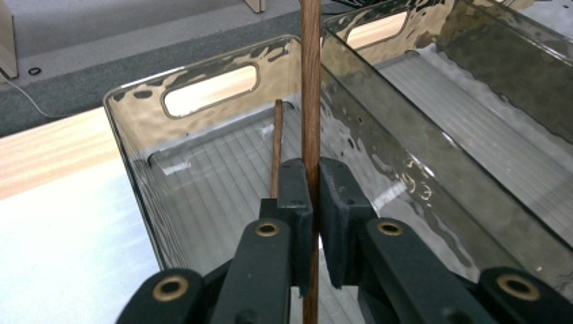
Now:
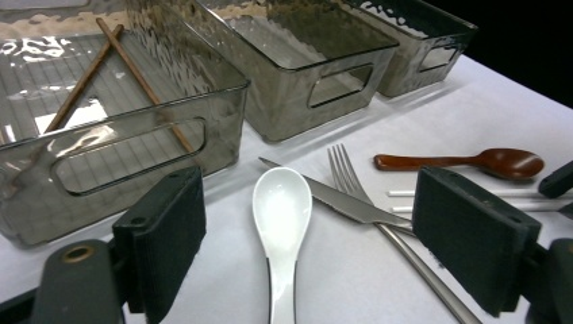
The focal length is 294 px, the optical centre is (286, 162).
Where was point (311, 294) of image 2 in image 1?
out of view
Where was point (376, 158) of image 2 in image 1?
out of view
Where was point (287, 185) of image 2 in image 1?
out of view
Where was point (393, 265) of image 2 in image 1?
out of view
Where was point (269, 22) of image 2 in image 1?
[443, 61]
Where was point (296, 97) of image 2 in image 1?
out of view
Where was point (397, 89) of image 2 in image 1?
out of view
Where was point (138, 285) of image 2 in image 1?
on the gripper
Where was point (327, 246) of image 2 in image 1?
out of view
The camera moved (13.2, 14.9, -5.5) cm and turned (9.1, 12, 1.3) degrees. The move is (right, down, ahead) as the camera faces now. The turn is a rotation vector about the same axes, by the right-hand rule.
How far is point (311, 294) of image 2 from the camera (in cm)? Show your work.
Match in image 1: out of view, so can't triangulate
Depth ≈ 18.0 cm
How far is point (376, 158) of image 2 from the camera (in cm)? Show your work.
Match in image 1: out of view, so can't triangulate
Depth ≈ 26.9 cm
